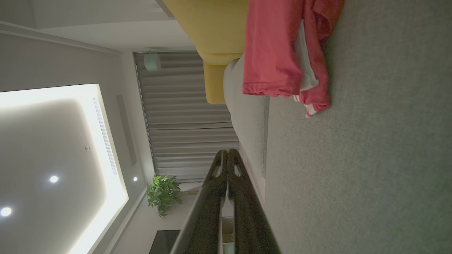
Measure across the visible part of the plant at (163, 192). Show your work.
Physical size ~ 71.1 cm
Endpoints: (162, 178), (165, 215)
Apparent size = sqrt((165 - 162)**2 + (215 - 178)**2) = 37 px
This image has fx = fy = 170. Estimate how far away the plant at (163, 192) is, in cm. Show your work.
Distance = focal length * physical size / apparent size = 170 * 71.1 / 37 = 326.7 cm
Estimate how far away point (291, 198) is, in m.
0.256
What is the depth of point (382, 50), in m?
0.113
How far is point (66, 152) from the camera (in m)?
2.083
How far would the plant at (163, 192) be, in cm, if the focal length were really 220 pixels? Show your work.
Distance = focal length * physical size / apparent size = 220 * 71.1 / 37 = 422.8 cm
